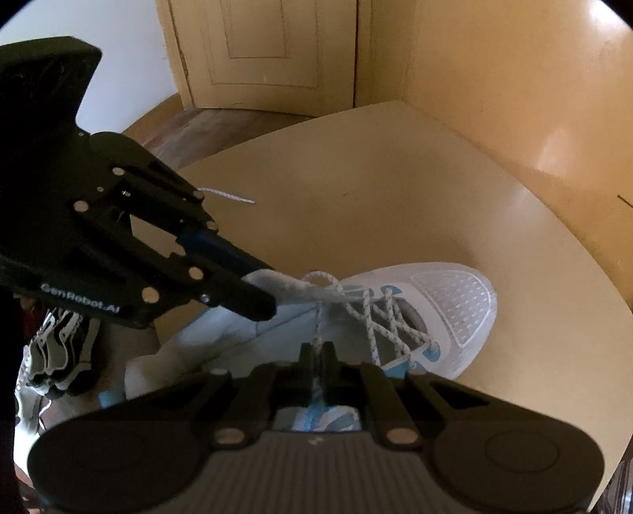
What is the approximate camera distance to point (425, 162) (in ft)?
1.21

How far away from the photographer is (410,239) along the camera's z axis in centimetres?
29.2

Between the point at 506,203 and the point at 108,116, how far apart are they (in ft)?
4.67

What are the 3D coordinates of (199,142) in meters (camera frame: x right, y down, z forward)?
(-0.472, -0.523, 1.054)

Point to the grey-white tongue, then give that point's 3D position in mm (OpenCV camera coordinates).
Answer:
(301, 291), at (-8, 10, 152)

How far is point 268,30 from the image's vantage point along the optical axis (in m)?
0.74

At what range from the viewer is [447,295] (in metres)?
0.19

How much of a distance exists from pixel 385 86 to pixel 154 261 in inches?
25.41

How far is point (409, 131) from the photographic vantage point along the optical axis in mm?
416

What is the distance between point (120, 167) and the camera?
0.13 meters

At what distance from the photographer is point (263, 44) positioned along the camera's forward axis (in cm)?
79.9

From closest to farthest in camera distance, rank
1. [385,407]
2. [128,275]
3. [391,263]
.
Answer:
[385,407]
[128,275]
[391,263]

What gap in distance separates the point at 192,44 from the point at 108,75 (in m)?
0.38

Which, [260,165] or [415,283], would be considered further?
[260,165]

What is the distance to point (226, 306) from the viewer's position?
0.444 feet

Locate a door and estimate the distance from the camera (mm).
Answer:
(269, 51), 820 mm

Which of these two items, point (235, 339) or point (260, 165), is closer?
point (235, 339)

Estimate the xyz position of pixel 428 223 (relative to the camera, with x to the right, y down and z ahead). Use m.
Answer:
(0.123, -0.051, 0.304)

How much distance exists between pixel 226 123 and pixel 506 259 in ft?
3.94

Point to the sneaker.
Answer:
(455, 305)
